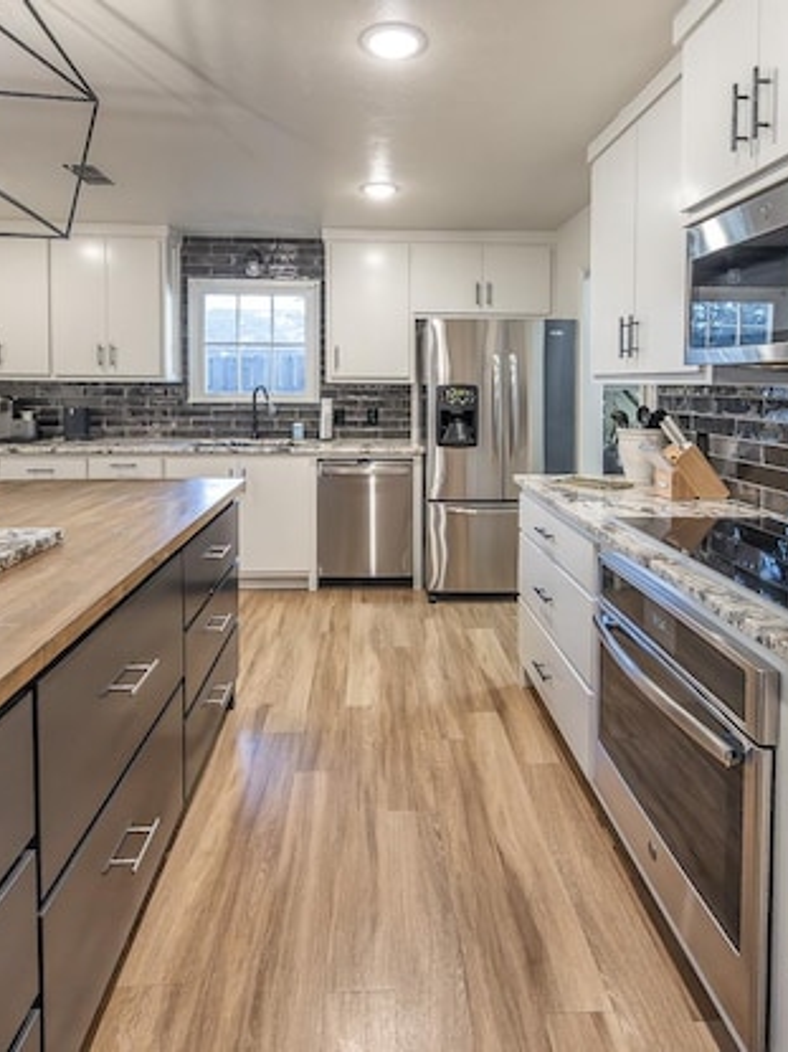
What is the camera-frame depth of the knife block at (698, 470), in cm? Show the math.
Opposite edges: (668, 490), (729, 490)
Real span across the line of sight ≈ 19.6 cm
Span in the image = 729 - 668 = 61 px
Focal length ≈ 890 px
Depth = focal length × real span / span in the image = 890 × 19.6 / 61 = 286.0 cm
